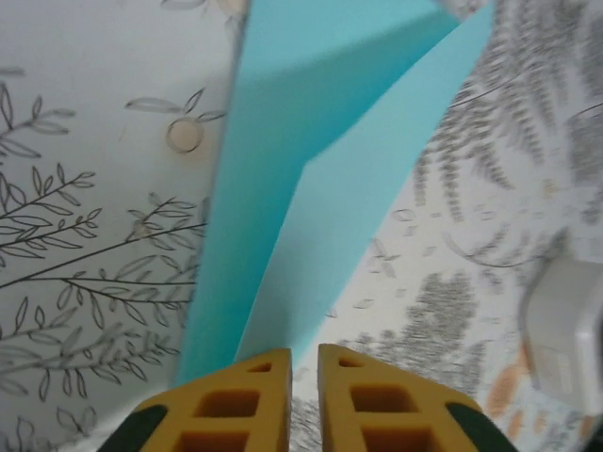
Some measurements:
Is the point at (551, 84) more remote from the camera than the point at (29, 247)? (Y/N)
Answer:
Y.
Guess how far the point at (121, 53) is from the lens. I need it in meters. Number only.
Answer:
0.079
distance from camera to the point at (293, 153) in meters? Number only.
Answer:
0.102
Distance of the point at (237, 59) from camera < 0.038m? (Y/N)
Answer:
N.
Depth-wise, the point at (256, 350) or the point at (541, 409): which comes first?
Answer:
point at (256, 350)
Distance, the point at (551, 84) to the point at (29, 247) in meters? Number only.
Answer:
0.228
